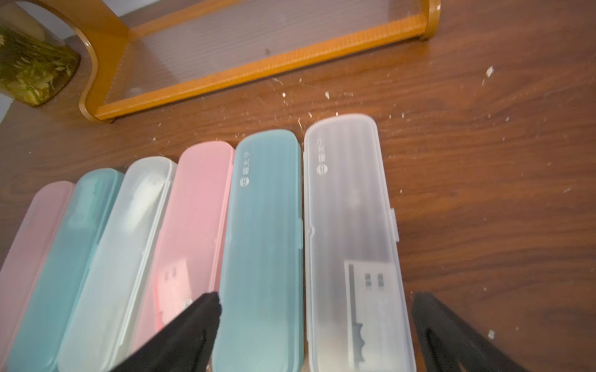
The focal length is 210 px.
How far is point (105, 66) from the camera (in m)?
0.355
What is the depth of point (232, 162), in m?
0.244
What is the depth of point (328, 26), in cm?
29.7
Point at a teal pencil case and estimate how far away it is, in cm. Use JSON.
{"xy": [259, 341], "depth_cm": 16.8}
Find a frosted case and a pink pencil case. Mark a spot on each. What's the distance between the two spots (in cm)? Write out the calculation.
Frosted case: at (358, 336), depth ≈ 15.7 cm
Pink pencil case: at (185, 273), depth ≈ 20.4 cm
Difference across the image ≈ 16.0 cm
Depth difference = 20.4 − 15.7 = 4.7 cm
Total distance = √(difference across the image² + depth difference²) = √(16.0² + 4.7²) = 16.7 cm
